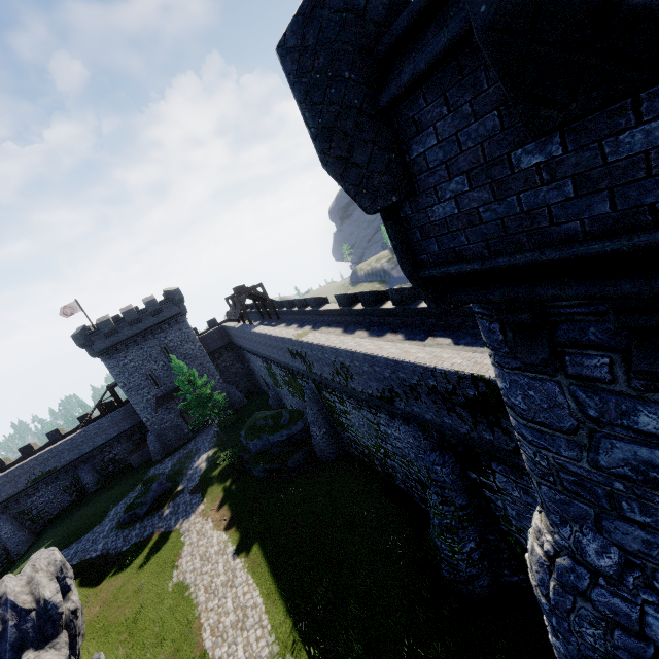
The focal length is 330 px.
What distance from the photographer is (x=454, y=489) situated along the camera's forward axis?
492 inches

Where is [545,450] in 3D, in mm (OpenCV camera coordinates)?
(2811, 1576, 4293)

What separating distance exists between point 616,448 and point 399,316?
13860mm

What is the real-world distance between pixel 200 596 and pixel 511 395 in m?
22.2

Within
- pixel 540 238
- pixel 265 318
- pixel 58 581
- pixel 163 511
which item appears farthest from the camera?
pixel 265 318

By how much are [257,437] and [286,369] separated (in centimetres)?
639

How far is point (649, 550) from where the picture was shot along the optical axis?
375cm

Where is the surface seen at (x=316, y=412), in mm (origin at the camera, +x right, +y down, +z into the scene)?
(-961, 6191, 24609)

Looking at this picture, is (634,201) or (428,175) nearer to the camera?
(634,201)

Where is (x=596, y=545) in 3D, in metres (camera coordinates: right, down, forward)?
(3.44, 2.77, 4.24)

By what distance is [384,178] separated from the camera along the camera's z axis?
10.9ft

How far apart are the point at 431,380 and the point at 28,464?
4718 cm

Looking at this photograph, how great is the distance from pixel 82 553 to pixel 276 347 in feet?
75.8

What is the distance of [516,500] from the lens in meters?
10.7

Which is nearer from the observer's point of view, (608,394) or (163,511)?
(608,394)

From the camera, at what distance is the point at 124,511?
2902cm

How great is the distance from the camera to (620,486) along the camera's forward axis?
364 centimetres

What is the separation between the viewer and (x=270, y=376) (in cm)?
3681

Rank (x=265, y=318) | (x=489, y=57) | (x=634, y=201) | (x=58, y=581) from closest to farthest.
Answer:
(x=489, y=57) → (x=634, y=201) → (x=58, y=581) → (x=265, y=318)

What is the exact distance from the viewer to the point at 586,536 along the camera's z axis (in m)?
4.34

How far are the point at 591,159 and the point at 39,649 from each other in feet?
82.9

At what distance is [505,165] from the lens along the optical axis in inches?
98.7

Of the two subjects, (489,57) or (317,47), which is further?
(317,47)
